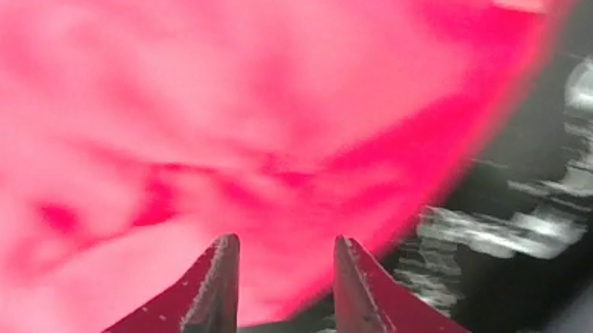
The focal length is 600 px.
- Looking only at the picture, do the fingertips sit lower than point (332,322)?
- No.
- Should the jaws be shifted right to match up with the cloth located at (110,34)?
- no
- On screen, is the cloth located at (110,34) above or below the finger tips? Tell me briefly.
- In the picture, the cloth located at (110,34) is above the finger tips.
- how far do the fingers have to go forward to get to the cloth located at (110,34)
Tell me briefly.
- 111 mm more.
